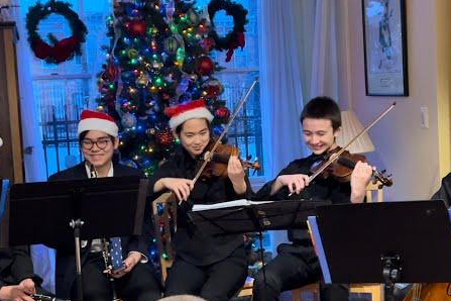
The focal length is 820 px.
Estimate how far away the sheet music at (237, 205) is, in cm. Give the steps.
Edge pixels: (191, 210), (273, 201)
Actual size: about 25.8 cm
Apparent size = sqrt((273 - 191)^2 + (210 - 201)^2) = 82 px
Distance from the camera = focal length * actual size / apparent size = 820 * 25.8 / 82 = 258.0 cm
